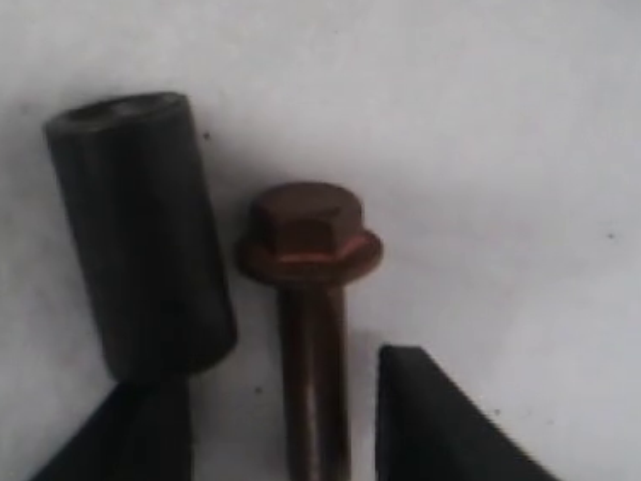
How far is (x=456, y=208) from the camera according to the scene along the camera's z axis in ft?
0.452

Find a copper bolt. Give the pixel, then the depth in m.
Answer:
(312, 374), 0.122 m

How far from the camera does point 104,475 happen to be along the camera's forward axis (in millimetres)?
84

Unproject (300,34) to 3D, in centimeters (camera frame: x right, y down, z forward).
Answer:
(-0.3, -2.9, 11.8)

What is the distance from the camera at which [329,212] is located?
4.45 inches

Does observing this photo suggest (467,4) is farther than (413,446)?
Yes

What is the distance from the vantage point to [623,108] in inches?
5.79

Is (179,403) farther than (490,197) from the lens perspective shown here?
No

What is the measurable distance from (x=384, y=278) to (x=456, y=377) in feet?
0.079

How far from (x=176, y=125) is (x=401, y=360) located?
1.65 inches

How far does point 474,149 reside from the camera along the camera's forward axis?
0.136 meters

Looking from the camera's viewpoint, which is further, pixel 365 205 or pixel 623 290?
pixel 623 290

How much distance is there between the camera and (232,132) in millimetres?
118

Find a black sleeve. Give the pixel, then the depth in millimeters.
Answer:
[144, 234], 101 millimeters

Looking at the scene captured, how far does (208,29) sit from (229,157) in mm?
18

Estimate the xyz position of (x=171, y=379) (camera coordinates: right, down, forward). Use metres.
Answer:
(-0.019, 0.017, 0.106)

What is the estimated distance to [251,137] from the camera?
0.119m

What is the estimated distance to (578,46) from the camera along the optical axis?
0.458ft

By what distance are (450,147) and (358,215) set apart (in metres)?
0.026
